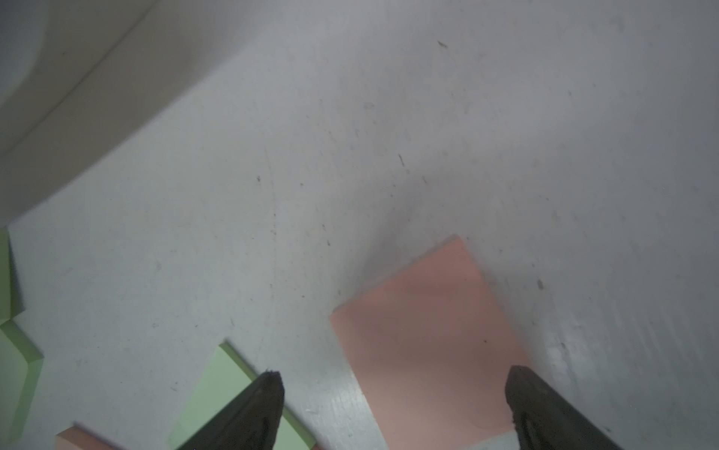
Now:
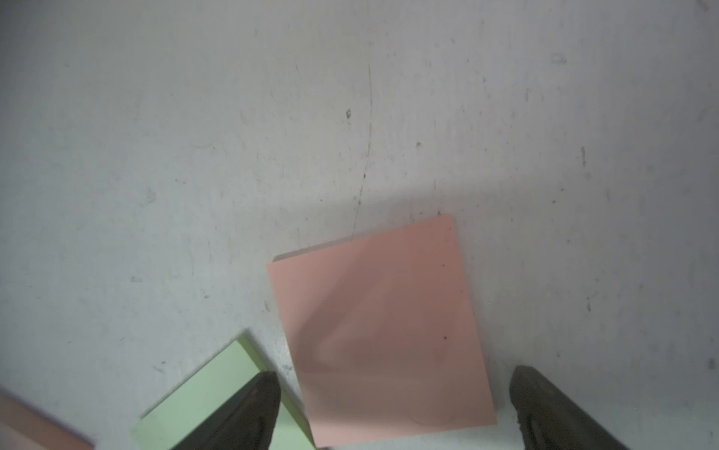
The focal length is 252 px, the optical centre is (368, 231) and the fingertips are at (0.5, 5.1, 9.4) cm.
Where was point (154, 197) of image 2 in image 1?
[162, 266]
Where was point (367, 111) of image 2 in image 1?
[269, 173]
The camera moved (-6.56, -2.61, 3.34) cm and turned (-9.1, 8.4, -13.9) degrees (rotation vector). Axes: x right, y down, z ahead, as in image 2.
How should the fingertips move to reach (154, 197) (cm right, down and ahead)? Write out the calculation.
Same point in image 1: (162, 266)
Lens distortion: small
Without the rotation = (162, 266) rotated by (9.1, -8.4, 13.9) degrees = (92, 165)
Parallax in x = 92 - 154 = -62 px
Pixels from centre = 92 - 368 = -276 px
Depth = (focal length * move right - pixels from centre * move ahead) / parallax = (252 * (-6.56) - (-276) * 3.34) / (-62) = (-1653.12 - (-921.84)) / (-62) = -731.28 / (-62) = 11.8 cm
Right of the camera = (x - centre x) * depth / focal length = (154 - 368) * 11.8 / 252 = -10.0 cm
Down from the camera = (y - centre y) * depth / focal length = (197 - 231) * 11.8 / 252 = -1.6 cm
Offset = (right, down, depth) - fingertips = (-10.0, -1.6, 11.8) - (0.5, 5.1, 9.4) = (-10.5, -6.7, 2.4) cm
If I closed now, would that point be between the fingertips? no
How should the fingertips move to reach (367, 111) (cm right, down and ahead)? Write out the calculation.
Same point in image 1: (269, 173)
Lens distortion: small
Without the rotation = (269, 173) rotated by (9.1, -8.4, 13.9) degrees = (241, 93)
Parallax in x = 241 - 367 = -126 px
Pixels from centre = 241 - 368 = -127 px
Depth = (focal length * move right - pixels from centre * move ahead) / parallax = (252 * (-6.56) - (-127) * 3.34) / (-126) = (-1653.12 - (-424.18)) / (-126) = -1228.94 / (-126) = 9.8 cm
Right of the camera ≈ 0.0 cm
Down from the camera ≈ -4.3 cm
Offset = (right, down, depth) - fingertips = (0.0, -4.3, 9.8) - (0.5, 5.1, 9.4) = (-0.5, -9.4, 0.4) cm
If I closed now, would that point be between the fingertips? no
